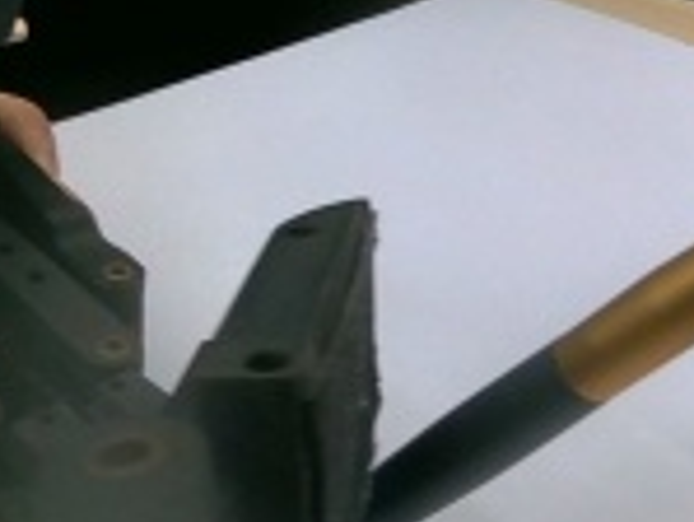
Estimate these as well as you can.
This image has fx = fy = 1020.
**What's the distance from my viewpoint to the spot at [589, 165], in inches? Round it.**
17

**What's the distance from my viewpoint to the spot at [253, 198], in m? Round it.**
0.46

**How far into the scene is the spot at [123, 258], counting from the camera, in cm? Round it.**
19

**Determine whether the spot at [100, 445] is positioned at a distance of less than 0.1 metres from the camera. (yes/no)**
yes

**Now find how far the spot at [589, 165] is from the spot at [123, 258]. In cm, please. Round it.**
28

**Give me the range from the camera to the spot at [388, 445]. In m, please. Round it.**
0.31

